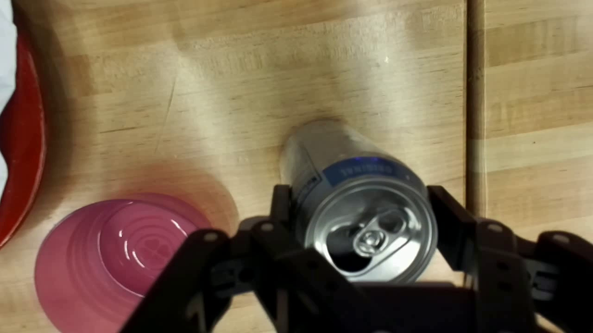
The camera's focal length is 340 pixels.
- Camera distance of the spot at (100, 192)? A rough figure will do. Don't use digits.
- twenty-four centimetres
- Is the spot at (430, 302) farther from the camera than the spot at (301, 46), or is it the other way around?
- the spot at (301, 46)
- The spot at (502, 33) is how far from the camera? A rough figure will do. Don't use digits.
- twenty-four centimetres
